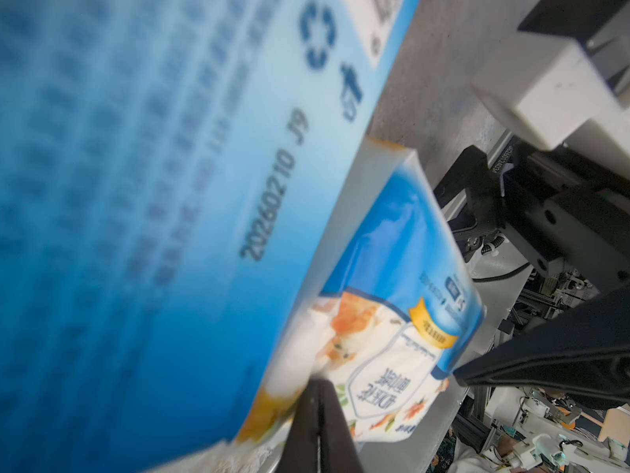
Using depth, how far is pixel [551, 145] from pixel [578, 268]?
approx. 9.8 cm
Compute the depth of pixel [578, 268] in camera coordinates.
approx. 14.6 cm
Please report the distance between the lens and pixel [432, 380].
approx. 12.0 cm
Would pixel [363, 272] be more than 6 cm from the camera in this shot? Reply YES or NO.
YES
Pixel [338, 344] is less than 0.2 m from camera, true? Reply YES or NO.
YES
